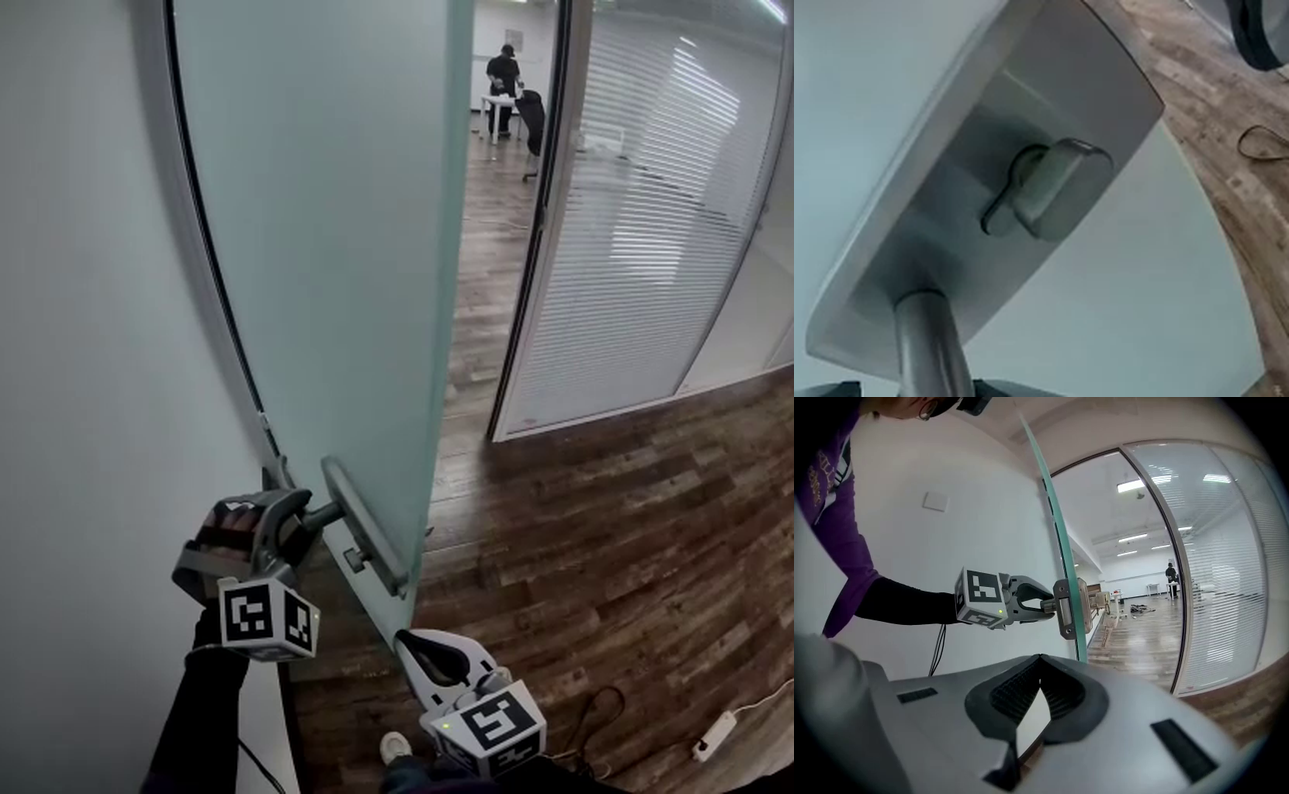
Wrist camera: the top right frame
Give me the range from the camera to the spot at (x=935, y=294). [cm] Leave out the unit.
9.8
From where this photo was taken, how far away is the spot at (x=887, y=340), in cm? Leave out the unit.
9.1
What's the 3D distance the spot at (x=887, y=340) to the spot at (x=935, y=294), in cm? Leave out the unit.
2.8
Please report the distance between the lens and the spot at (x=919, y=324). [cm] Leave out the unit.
8.7
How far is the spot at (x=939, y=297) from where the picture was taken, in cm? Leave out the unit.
9.8
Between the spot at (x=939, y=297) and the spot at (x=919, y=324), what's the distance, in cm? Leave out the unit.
1.3
